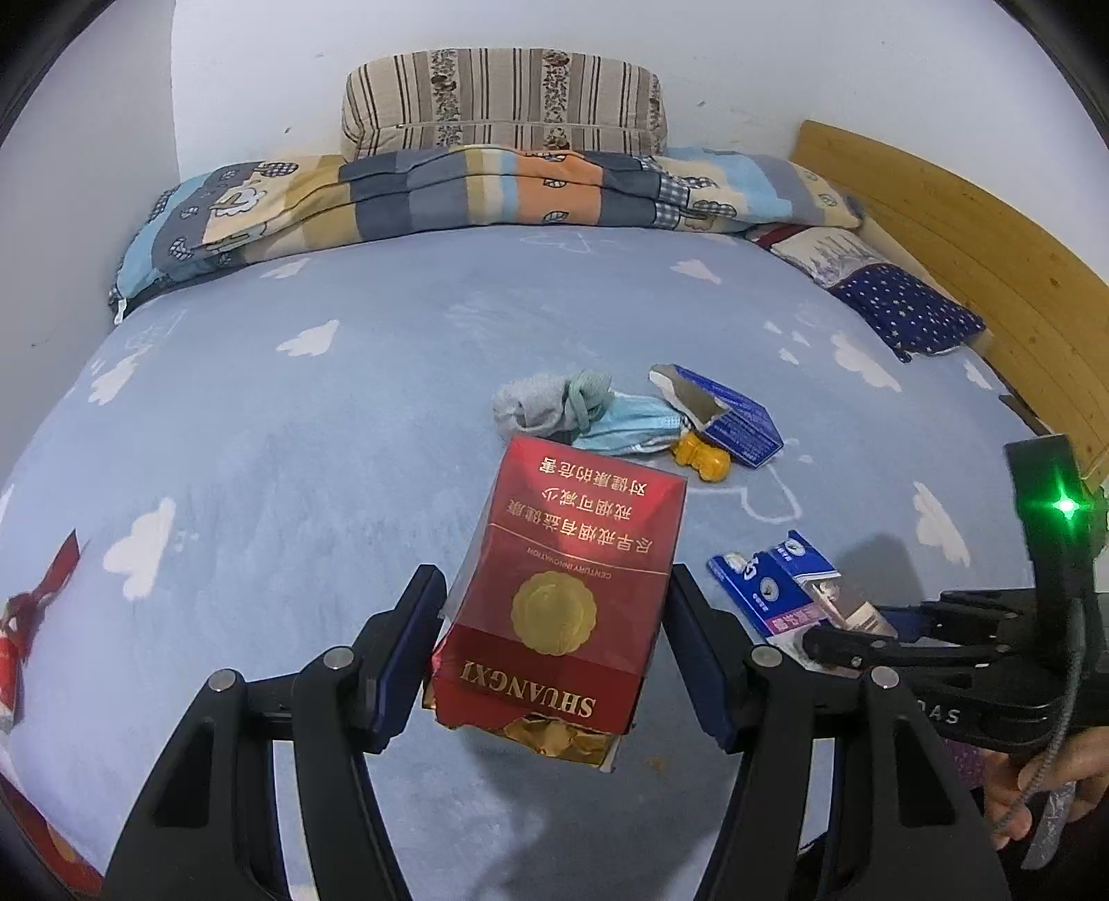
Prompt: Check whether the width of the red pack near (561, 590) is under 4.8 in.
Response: Yep

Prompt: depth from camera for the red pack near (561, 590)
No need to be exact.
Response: It's 4 in away.

